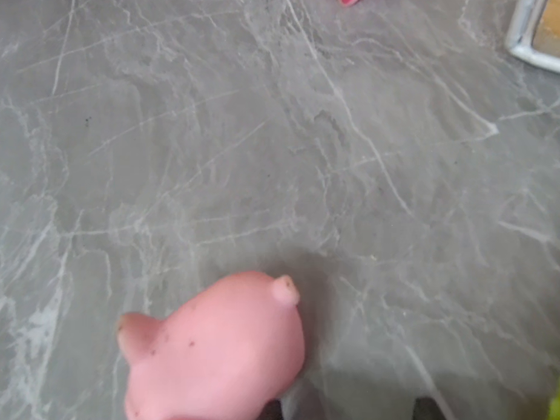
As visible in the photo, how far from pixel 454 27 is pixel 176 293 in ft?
0.405

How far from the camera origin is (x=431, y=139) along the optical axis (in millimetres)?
121

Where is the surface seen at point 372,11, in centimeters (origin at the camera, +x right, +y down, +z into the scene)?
(3.5, -7.0, 14.6)

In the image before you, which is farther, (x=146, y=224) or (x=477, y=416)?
(x=146, y=224)

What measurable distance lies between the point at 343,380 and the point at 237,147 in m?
0.078

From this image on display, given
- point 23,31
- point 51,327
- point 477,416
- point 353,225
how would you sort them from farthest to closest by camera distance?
point 23,31 → point 51,327 → point 353,225 → point 477,416

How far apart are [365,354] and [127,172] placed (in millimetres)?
100

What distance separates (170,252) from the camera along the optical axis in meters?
0.136

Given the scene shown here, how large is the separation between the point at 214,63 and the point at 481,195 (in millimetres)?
108

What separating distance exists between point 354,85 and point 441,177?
0.143ft

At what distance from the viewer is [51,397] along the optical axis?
132 mm

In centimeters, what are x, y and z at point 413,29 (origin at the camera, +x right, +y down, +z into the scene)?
(4.8, -6.1, 13.7)

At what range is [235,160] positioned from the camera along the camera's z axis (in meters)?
0.141

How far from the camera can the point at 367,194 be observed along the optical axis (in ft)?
0.399

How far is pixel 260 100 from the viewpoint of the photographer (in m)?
0.147

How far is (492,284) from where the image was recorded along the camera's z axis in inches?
4.01

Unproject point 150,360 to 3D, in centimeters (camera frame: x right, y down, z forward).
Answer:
(-2.7, 3.0, 9.7)

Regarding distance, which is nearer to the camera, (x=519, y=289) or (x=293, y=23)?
(x=519, y=289)

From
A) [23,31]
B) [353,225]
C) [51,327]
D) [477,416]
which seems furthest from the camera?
[23,31]

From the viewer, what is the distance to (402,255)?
4.42 inches

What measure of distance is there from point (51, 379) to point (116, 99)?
93 millimetres

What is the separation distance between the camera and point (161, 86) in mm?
164

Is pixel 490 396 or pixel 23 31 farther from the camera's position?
pixel 23 31
